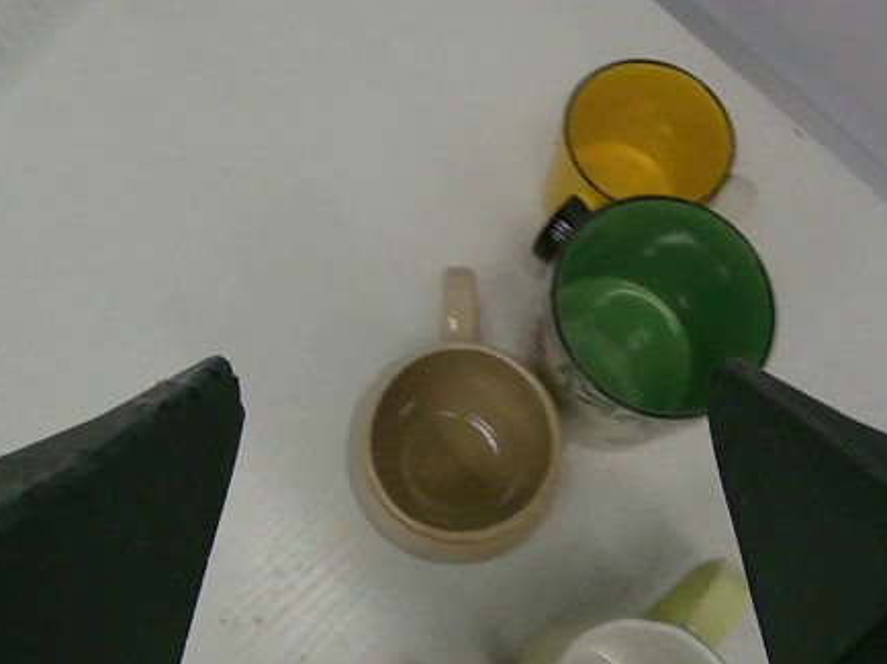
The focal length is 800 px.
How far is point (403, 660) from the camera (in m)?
0.386
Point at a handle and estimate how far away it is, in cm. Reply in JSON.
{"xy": [460, 280], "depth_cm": 38.0}
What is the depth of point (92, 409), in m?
0.412
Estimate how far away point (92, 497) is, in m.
0.092
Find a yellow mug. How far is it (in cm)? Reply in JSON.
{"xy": [646, 131], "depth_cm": 44.9}
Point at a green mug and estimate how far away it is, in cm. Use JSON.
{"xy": [659, 291], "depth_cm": 43.9}
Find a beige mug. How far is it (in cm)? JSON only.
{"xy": [454, 438], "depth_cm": 41.1}
